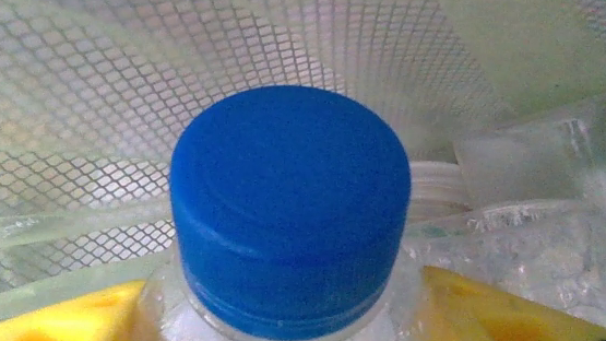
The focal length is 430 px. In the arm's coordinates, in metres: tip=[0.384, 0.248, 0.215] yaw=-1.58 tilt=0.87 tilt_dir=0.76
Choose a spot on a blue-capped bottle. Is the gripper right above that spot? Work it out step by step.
Blue-capped bottle: pixel (289, 211)
Spot straight below the gripper: (282, 296)
Offset right in the image ≈ 0.022 m
Offset up in the image ≈ 0.020 m
Image right, in the arm's axes = (cos(yaw), sin(yaw)) = (cos(-1.58), sin(-1.58)) = (-0.009, -1.000)
Image up, in the arm's axes = (-sin(yaw), cos(yaw)) = (1.000, -0.009)
Move = offset right * image right + offset up * image up = 0.022 * (-0.009, -1.000) + 0.020 * (1.000, -0.009) = (0.020, -0.022) m
Goal = tip + move = (0.384, 0.248) + (0.020, -0.022) = (0.404, 0.226) m
Length of the move = sqrt(0.020^2 + (-0.022)^2) = 0.030 m
Lined up (within 0.02 m)? 0.030 >= 0.02, so no
